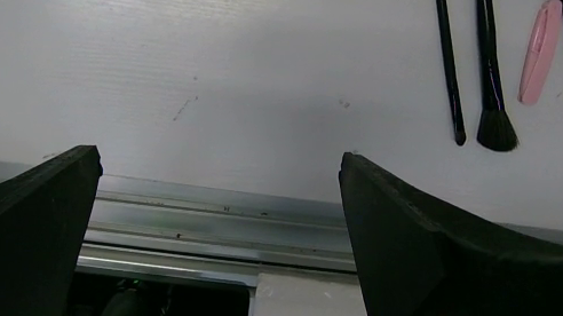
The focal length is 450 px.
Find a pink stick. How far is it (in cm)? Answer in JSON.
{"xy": [540, 50], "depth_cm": 33.5}
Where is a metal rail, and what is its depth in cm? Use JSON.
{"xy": [212, 214], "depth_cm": 38.5}
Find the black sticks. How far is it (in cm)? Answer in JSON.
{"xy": [444, 25], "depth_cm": 33.4}
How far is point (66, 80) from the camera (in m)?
0.359
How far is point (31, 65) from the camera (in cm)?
35.8
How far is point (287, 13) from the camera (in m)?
0.341
